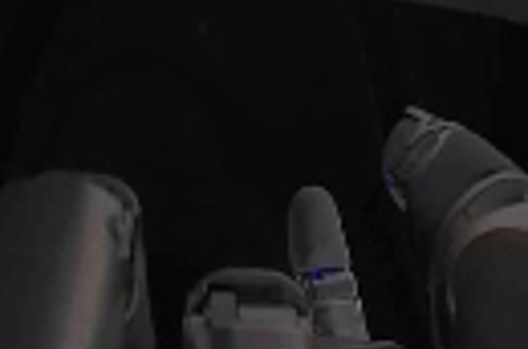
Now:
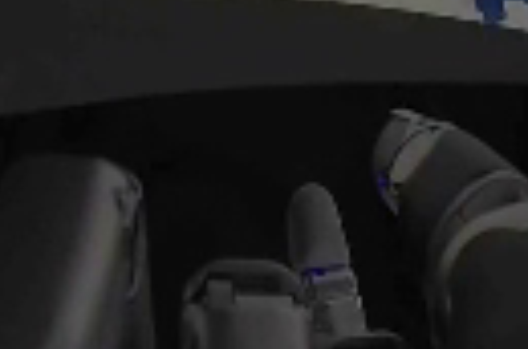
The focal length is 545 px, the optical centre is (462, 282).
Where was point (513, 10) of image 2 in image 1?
out of view
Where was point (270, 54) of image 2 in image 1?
out of view
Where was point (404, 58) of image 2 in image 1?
out of view
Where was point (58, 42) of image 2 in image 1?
out of view
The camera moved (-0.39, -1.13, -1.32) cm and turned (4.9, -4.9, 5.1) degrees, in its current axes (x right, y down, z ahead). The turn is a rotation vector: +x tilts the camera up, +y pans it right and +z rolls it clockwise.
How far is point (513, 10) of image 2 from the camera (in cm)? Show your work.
Match in image 1: out of view, so can't triangulate
Estimated depth ≈ 41.2 cm
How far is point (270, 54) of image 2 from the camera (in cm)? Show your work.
Match in image 1: out of view, so can't triangulate
Estimated depth ≈ 34.3 cm
